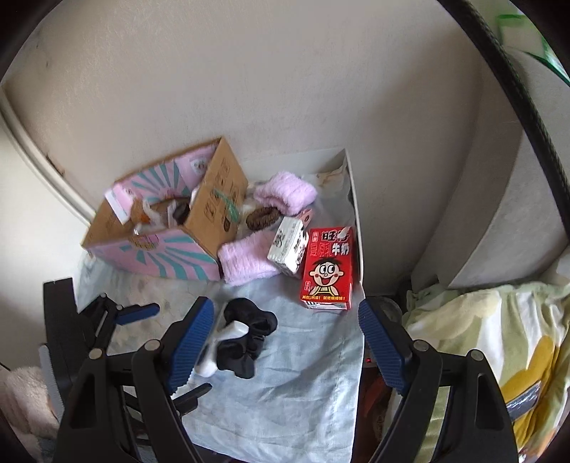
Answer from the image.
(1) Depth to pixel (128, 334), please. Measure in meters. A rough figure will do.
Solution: ~0.29 meters.
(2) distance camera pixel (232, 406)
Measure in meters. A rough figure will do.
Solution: ~0.20 meters.
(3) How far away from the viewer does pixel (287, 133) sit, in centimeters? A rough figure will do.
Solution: ~29 centimeters.
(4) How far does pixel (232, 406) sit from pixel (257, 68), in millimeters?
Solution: ~411 millimeters.
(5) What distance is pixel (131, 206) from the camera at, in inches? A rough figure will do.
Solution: ~15 inches.
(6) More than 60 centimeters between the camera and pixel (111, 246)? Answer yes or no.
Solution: No.
